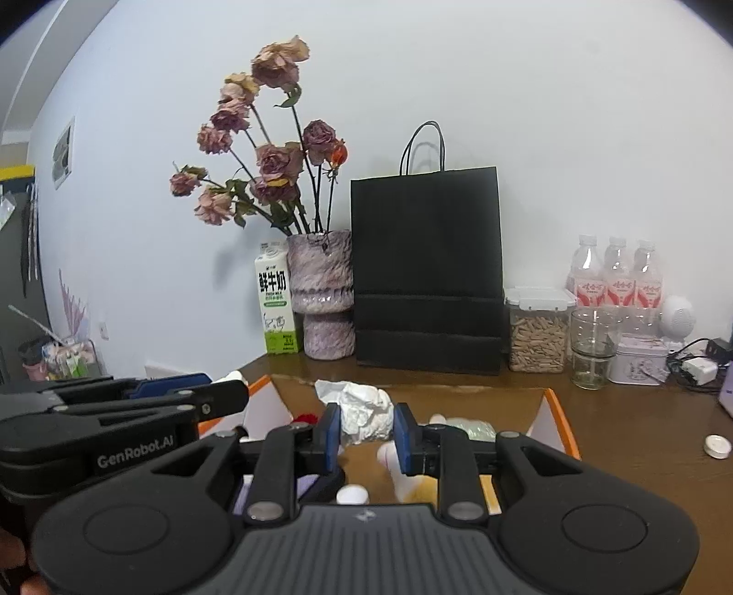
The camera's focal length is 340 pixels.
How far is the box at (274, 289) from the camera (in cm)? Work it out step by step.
Actual size ~ 23.6 cm
Edge pixels: (268, 242), (284, 352)
Apparent size = sqrt((284 - 268)**2 + (352 - 242)**2) = 111 px
Depth = focal length * actual size / apparent size = 340 * 23.6 / 111 = 72.3 cm
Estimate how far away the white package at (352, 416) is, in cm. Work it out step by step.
Actual size ~ 2.7 cm
Edge pixels: (351, 444), (354, 383)
Apparent size = sqrt((354 - 351)**2 + (444 - 383)**2) = 61 px
Depth = focal length * actual size / apparent size = 340 * 2.7 / 61 = 15.0 cm
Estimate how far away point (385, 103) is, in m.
0.573
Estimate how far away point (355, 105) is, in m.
0.595
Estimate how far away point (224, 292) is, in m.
0.873
